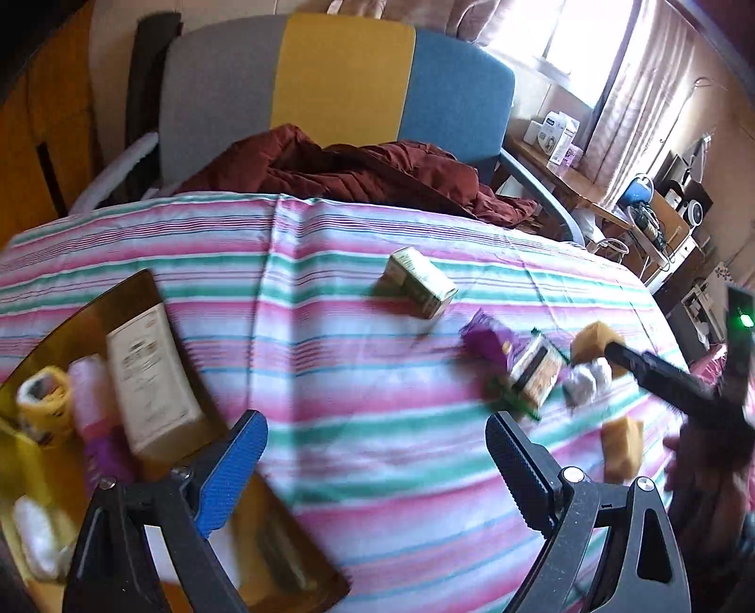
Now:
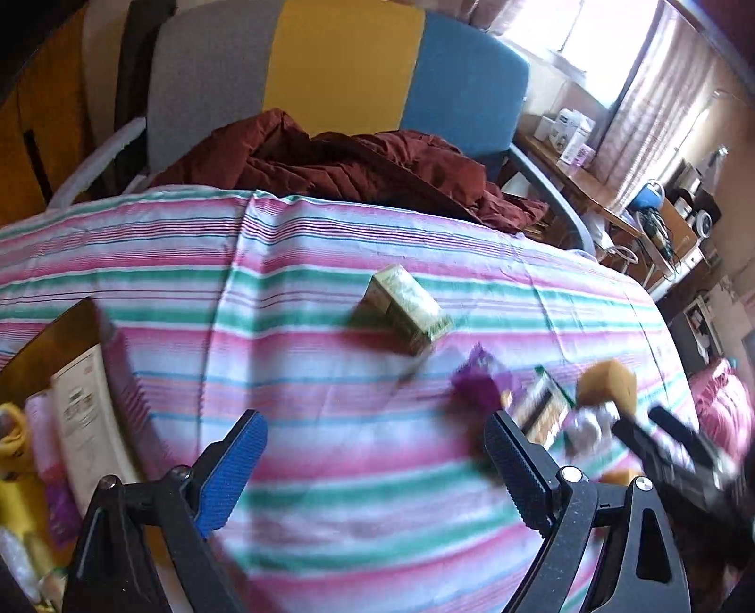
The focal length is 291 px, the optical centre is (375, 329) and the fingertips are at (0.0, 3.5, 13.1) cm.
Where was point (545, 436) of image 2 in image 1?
[544, 382]
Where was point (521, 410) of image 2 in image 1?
[521, 360]
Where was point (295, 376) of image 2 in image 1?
[332, 333]
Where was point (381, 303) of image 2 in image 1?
[398, 277]
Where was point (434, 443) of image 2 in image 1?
[451, 386]
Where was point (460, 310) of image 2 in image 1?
[463, 285]
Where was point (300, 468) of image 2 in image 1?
[340, 406]
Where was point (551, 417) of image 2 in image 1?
[548, 367]
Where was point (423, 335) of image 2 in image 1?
[434, 301]
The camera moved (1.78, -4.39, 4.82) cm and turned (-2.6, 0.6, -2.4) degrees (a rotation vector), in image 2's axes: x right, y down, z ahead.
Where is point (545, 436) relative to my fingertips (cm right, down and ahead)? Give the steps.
Same point in image 1: (544, 382)
Lens distortion: too large to triangulate
Depth ≈ 20.8 cm
Right of the camera ≈ 14.7 cm
Down from the camera ≈ 9.2 cm
From the fingertips = (right, down, depth) - fingertips = (14.7, 9.2, 20.8) - (0.0, 3.5, 13.1) = (14.7, 5.7, 7.7) cm
If I closed now, would that point be between the fingertips? no
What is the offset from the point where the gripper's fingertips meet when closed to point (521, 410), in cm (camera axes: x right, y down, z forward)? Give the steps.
Same point in image 1: (521, 360)
Lens distortion: too large to triangulate
Depth ≈ 21.7 cm
Right of the camera ≈ 12.3 cm
Down from the camera ≈ 6.9 cm
From the fingertips = (right, down, depth) - fingertips = (12.3, 6.9, 21.7) - (0.0, 3.5, 13.1) = (12.3, 3.4, 8.6) cm
If I closed now, would that point be between the fingertips? no
